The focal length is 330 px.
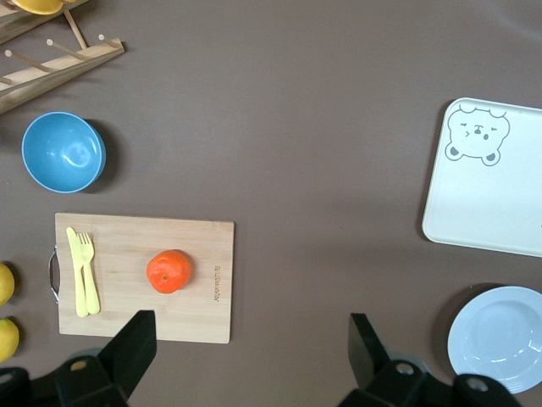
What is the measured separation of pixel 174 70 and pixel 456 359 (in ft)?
2.473

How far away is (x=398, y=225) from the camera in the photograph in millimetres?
617

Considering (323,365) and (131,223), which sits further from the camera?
(323,365)

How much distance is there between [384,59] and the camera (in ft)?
1.895

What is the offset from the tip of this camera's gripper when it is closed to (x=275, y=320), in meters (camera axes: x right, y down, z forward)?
(0.014, 0.160, 0.476)

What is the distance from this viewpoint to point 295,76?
1.905 feet

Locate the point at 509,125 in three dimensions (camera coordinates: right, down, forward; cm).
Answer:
(42.6, -14.7, 58.8)

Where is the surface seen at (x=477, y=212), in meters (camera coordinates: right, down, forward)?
(0.380, 0.010, 0.607)

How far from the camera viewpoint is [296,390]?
659 millimetres

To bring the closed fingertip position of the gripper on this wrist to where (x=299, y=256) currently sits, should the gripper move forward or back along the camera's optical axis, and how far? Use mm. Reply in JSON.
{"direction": "forward", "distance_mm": 459}

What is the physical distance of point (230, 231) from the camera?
1.985ft

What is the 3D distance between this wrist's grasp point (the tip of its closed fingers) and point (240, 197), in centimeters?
45.4

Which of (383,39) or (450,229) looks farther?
(450,229)

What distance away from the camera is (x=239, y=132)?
59.3cm

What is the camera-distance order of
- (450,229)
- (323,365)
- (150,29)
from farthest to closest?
(323,365)
(450,229)
(150,29)

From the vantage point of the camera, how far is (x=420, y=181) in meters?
0.606

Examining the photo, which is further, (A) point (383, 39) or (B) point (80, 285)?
(B) point (80, 285)

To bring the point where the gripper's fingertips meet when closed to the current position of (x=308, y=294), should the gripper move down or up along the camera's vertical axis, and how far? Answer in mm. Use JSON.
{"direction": "down", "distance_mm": 106}

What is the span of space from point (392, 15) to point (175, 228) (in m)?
0.539

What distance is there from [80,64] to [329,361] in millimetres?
709

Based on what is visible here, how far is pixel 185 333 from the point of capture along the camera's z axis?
0.633 metres

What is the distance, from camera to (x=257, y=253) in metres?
0.622

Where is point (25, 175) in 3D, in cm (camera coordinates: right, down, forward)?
(-45.9, -5.9, 60.2)

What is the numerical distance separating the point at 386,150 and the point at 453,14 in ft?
0.846

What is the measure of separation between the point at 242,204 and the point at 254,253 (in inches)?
3.78

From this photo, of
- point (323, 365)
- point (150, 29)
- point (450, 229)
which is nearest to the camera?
point (150, 29)

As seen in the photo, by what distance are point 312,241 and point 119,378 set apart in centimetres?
51.9
